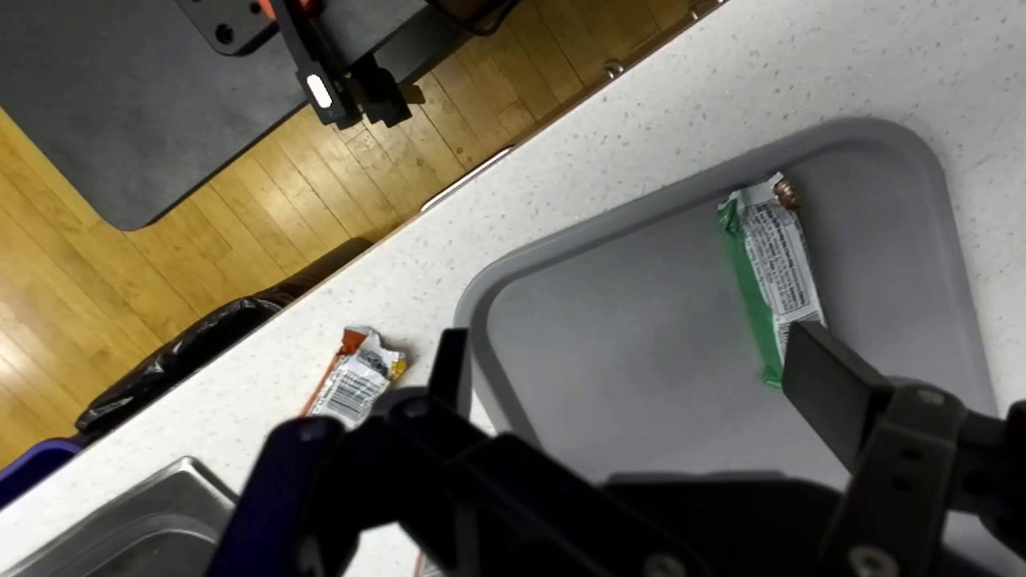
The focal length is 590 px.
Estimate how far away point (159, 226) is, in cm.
128.1
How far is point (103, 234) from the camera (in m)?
1.291
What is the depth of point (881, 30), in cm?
32.3
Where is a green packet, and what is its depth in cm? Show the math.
Location: (767, 251)
Opposite edges: (740, 291), (810, 271)
Apparent span = sqrt((810 - 740)^2 + (291 - 271)^2) = 73 px
Physical span ≈ 4.1 cm
Distance = focal length * physical span / apparent span = 590 * 4.1 / 73 = 33.1 cm
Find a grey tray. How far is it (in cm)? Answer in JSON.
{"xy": [614, 353], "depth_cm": 38.8}
